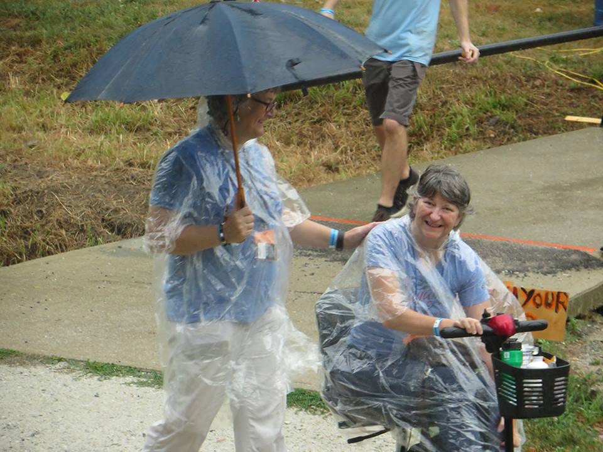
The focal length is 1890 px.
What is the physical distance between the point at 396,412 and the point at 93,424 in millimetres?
2196

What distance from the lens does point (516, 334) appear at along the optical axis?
20.4 ft

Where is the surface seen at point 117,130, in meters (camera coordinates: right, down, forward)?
(-1.79, -0.93, 18.37)

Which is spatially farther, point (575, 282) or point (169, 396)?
point (575, 282)

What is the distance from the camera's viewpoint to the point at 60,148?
16828 mm

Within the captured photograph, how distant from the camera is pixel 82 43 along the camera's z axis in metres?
22.1

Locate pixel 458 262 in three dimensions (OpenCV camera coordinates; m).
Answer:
(0.53, 0.12, 6.35)

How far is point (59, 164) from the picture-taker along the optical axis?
16.0 metres

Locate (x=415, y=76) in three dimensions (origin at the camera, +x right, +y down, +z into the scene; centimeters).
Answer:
(71, -94, 1179)

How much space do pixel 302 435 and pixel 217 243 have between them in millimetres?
2029

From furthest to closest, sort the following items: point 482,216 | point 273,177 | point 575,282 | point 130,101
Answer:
point 482,216 → point 575,282 → point 273,177 → point 130,101

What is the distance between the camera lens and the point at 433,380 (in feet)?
20.0

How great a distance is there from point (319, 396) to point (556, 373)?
118 inches

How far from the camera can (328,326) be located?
667 centimetres

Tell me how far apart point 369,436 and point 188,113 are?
44.5 ft

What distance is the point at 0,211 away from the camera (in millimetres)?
13664

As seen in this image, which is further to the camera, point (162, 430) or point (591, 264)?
point (591, 264)

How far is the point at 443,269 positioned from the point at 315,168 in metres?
10.3

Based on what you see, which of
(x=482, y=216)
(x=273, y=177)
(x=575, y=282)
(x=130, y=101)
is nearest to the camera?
(x=130, y=101)

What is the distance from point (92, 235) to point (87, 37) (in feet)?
30.4

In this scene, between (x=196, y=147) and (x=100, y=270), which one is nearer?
(x=196, y=147)

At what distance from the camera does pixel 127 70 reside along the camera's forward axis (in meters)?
5.75

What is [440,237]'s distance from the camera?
6277 millimetres
